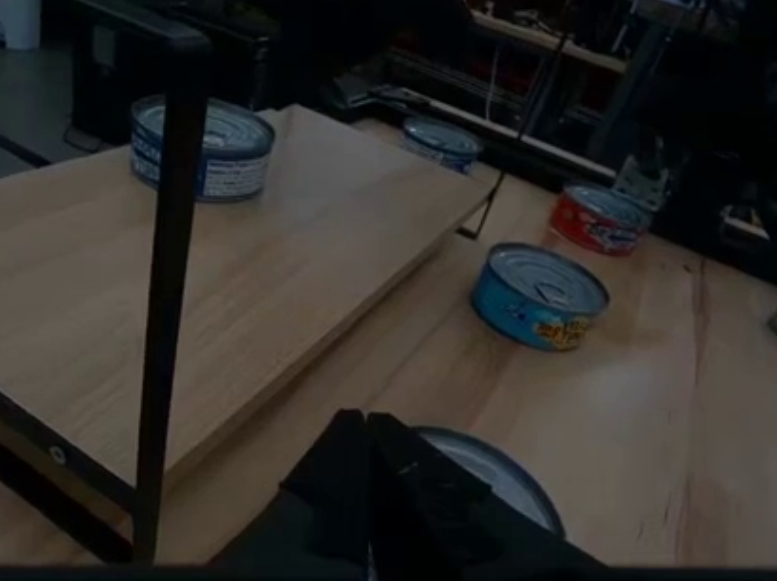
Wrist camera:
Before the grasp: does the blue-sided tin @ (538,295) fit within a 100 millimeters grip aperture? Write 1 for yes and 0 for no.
1
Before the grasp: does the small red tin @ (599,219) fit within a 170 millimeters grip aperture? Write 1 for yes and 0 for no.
1
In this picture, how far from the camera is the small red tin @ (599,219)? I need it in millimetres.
About 543 millimeters.
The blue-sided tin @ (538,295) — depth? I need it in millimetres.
About 393 millimeters.
